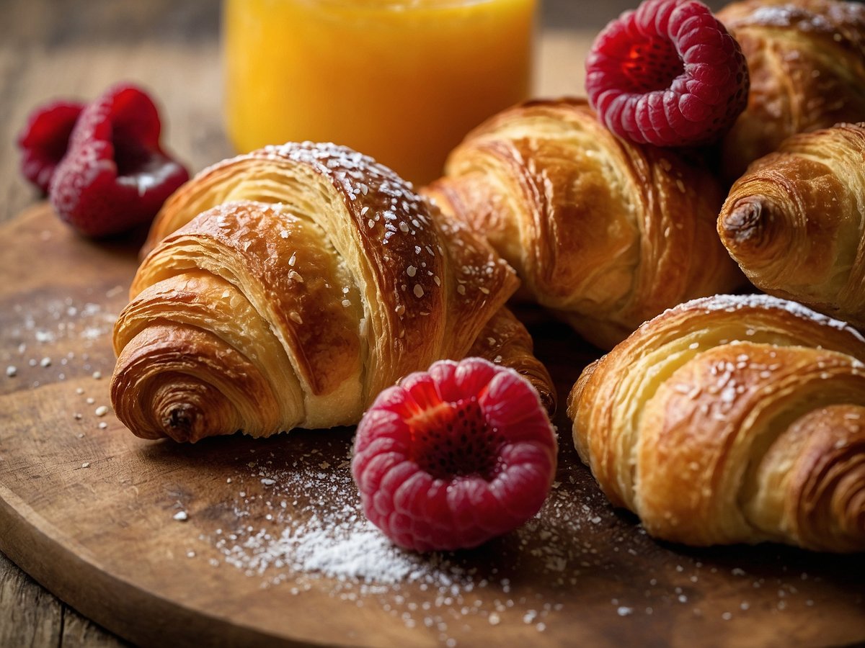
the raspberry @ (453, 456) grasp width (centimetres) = 3
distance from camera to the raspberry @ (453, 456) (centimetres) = 21
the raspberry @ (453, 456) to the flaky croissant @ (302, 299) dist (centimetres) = 4
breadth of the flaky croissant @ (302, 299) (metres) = 0.06
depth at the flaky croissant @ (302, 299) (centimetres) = 23
